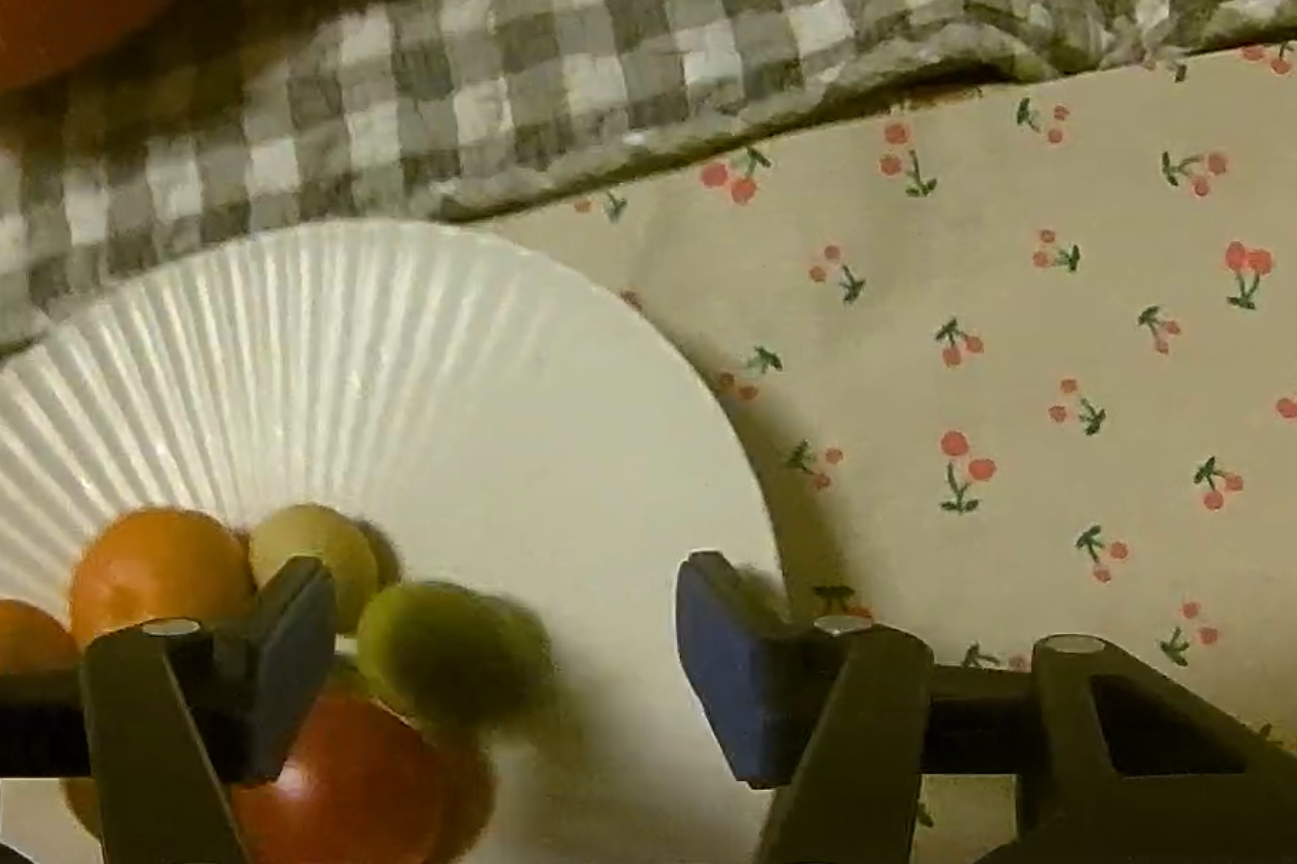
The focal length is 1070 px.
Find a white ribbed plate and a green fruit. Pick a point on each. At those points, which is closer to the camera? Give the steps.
White ribbed plate: at (362, 364), depth ≈ 23.9 cm
Green fruit: at (450, 644), depth ≈ 19.4 cm
Comparison: 19.4 < 23.9
Closer: green fruit
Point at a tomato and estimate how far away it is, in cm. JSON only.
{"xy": [349, 780], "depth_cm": 16.5}
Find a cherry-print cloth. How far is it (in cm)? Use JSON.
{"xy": [1220, 407], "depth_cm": 19.4}
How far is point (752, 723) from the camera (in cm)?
9.7
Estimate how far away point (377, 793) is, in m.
0.165
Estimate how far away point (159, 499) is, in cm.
24.4
